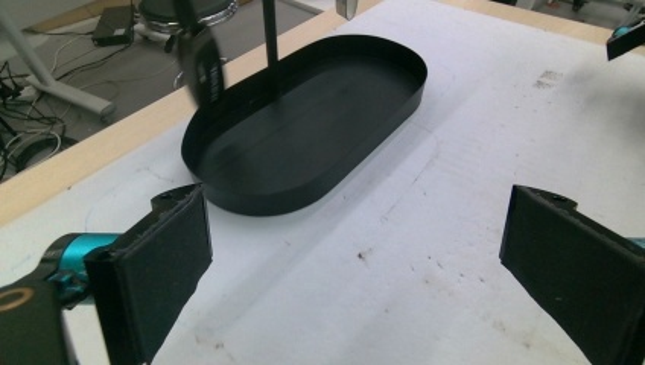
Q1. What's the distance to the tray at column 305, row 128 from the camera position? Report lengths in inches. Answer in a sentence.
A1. The camera sees the tray at column 305, row 128 at a depth of 13.7 in.

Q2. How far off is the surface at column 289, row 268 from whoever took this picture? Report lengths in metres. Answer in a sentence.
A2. Relative to the camera, the surface at column 289, row 268 sits at a depth of 0.246 m.

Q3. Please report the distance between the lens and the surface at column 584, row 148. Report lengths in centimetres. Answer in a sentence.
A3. Looking through the camera, the surface at column 584, row 148 is about 33.0 cm away.

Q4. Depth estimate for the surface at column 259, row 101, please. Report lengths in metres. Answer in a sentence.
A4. Along the camera's viewing axis, the surface at column 259, row 101 is 0.376 m out.

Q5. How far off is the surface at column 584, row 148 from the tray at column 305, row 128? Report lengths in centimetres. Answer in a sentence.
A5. The 3D distance between the tray at column 305, row 128 and the surface at column 584, row 148 comes to 28.4 cm.

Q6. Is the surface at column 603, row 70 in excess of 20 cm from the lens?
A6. yes

